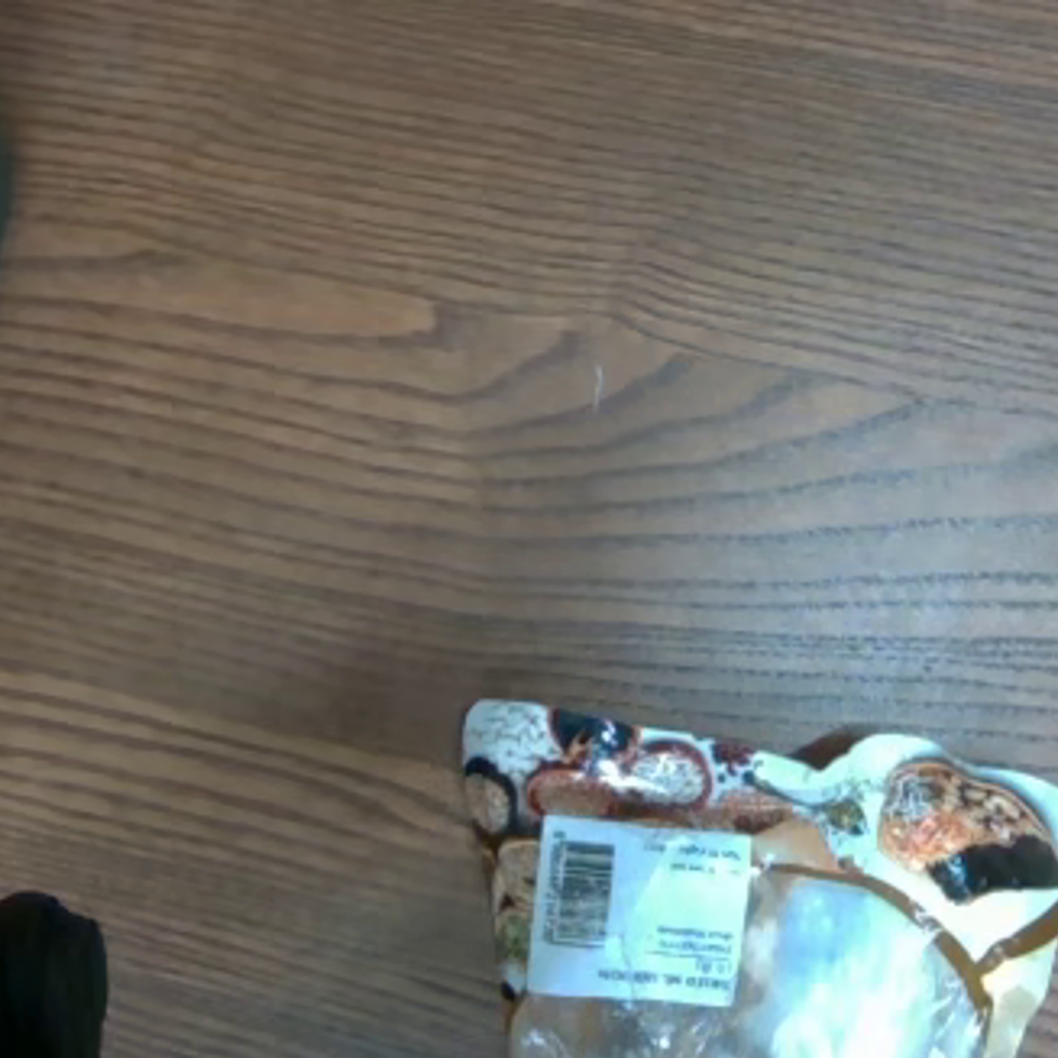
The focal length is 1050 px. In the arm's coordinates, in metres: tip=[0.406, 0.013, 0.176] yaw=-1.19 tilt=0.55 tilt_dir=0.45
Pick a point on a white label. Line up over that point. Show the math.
White label: at (639, 888)
Where the gripper would land: (612, 787)
Gap right in the picture ≈ 0.006 m
Gap up in the picture ≈ -0.022 m
Picture right, in the arm's axes = (cos(yaw), sin(yaw)) = (cos(-1.19), sin(-1.19)) = (0.372, -0.928)
Picture up, in the arm's axes = (-sin(yaw), cos(yaw)) = (0.928, 0.372)
Move = gap right × picture right + gap up × picture up = 0.006 × (0.372, -0.928) + (-0.022) × (0.928, 0.372) = (-0.018, -0.014) m
Target = tip + move = (0.406, 0.013) + (-0.018, -0.014) = (0.388, -0.001) m
Distance to move = √((-0.018)² + (-0.014)²) = 0.023 m
Lined up before moving (within 0.02 m)? 0.023 ≥ 0.02, so no
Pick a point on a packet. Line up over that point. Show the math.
Packet: at (774, 920)
Where the gripper would land: (612, 787)
Gap right in the picture ≈ 0.039 m
Gap up in the picture ≈ -0.031 m
Picture right, in the arm's axes = (cos(yaw), sin(yaw)) = (cos(-1.19), sin(-1.19)) = (0.372, -0.928)
Picture up, in the arm's axes = (-sin(yaw), cos(yaw)) = (0.928, 0.372)
Move = gap right × picture right + gap up × picture up = 0.039 × (0.372, -0.928) + (-0.031) × (0.928, 0.372) = (-0.014, -0.048) m
Target = tip + move = (0.406, 0.013) + (-0.014, -0.048) = (0.392, -0.035) m
Distance to move = √((-0.014)² + (-0.048)²) = 0.050 m
Lined up before moving (within 0.02 m)? 0.050 ≥ 0.02, so no
